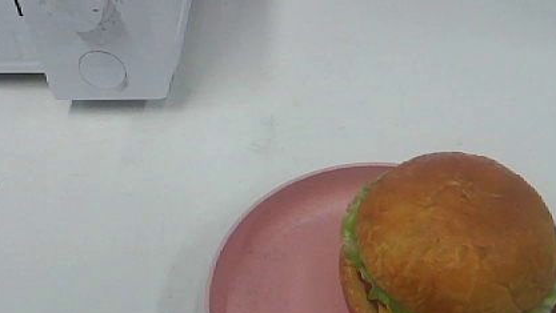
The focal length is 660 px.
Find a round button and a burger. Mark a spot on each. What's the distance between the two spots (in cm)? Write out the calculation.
Round button: pixel (103, 71), depth: about 51.0 cm
Burger: pixel (450, 251), depth: about 32.4 cm
Gap in the image plane: about 24.6 cm
Depth gap = 51.0 - 32.4 = 18.6 cm
Straight-line distance = sqrt(gap in the image plane^2 + depth gap^2) = sqrt(24.6^2 + 18.6^2) = 30.8 cm
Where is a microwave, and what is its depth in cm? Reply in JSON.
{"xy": [82, 5], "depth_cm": 44.9}
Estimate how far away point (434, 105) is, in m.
0.535
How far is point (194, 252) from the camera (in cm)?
45.3
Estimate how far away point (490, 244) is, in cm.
32.3
